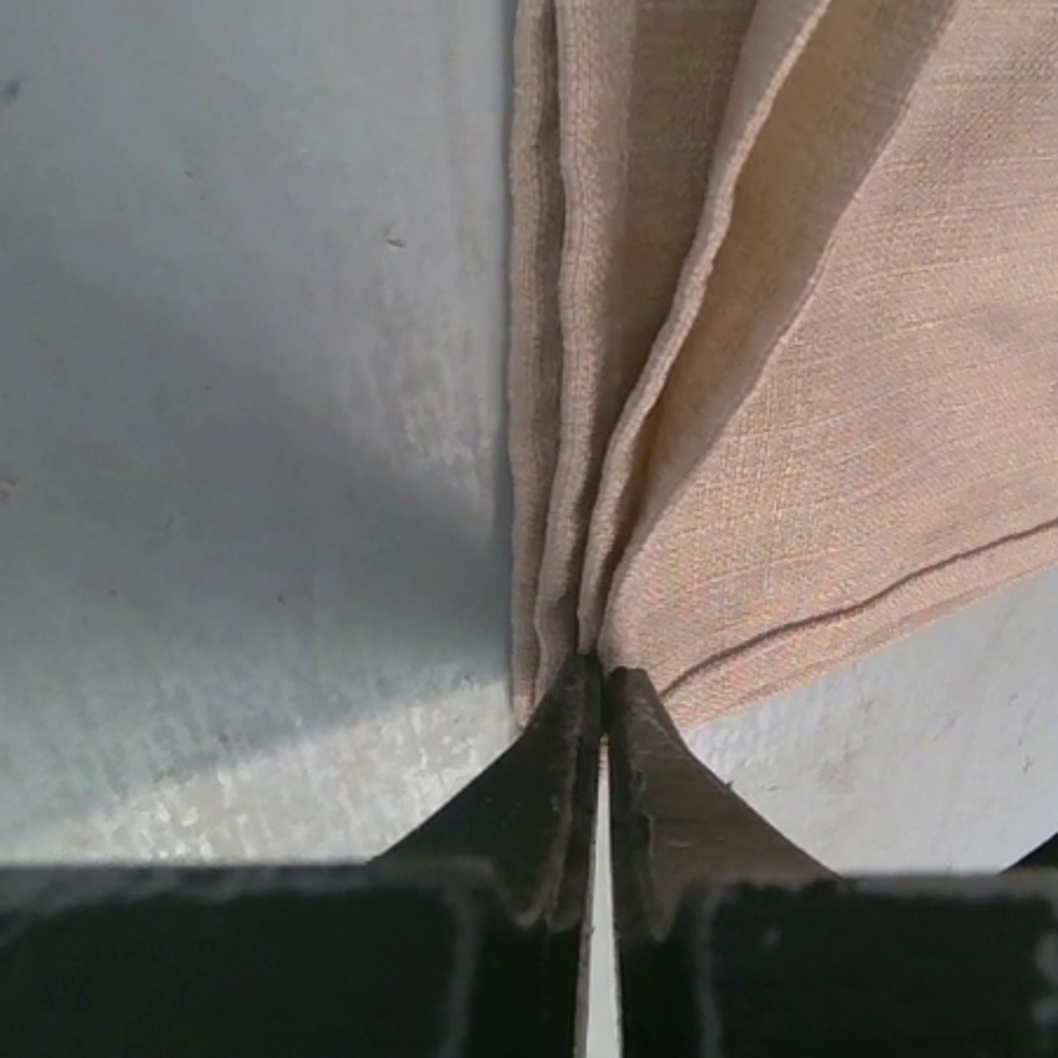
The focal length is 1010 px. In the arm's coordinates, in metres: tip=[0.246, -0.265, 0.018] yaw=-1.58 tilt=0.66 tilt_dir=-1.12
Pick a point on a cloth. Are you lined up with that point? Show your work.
Cloth: pixel (984, 268)
Going straight down, the gripper lands at: (572, 651)
Gap right in the picture ~ 0.075 m
Gap up in the picture ~ 0.048 m
Picture right, in the arm's axes = (cos(yaw), sin(yaw)) = (cos(-1.58), sin(-1.58)) = (-0.009, -1.000)
Picture up, in the arm's axes = (-sin(yaw), cos(yaw)) = (1.000, -0.009)
Move = gap right * picture right + gap up * picture up = 0.075 * (-0.009, -1.000) + 0.048 * (1.000, -0.009) = (0.047, -0.075) m
Goal = tip + move = (0.246, -0.265) + (0.047, -0.075) = (0.293, -0.340) m
Length of the move = sqrt(0.047**2 + (-0.075)**2) = 0.089 m
Lined up (within 0.02 m)? 0.089 >= 0.02, so no
